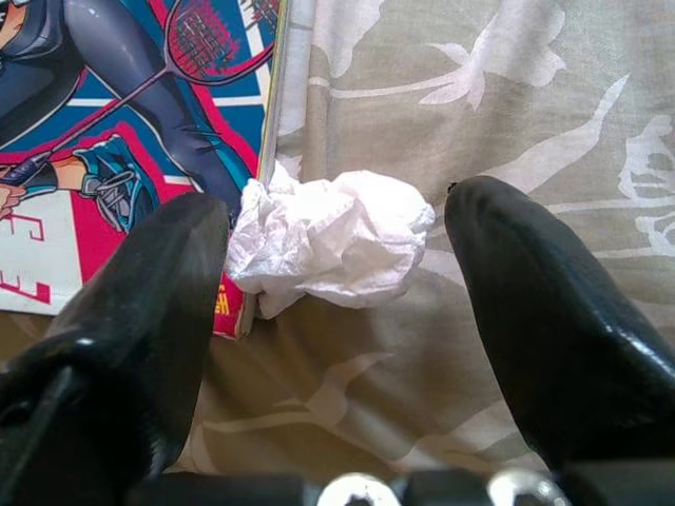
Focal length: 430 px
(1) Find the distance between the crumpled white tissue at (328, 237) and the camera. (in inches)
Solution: ~3.7 inches
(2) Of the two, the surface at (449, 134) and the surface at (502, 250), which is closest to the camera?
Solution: the surface at (502, 250)
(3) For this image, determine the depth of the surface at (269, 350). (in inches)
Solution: ~5.1 inches
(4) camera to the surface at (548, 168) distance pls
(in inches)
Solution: ~4.9 inches
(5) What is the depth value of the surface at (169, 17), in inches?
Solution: ~5.3 inches
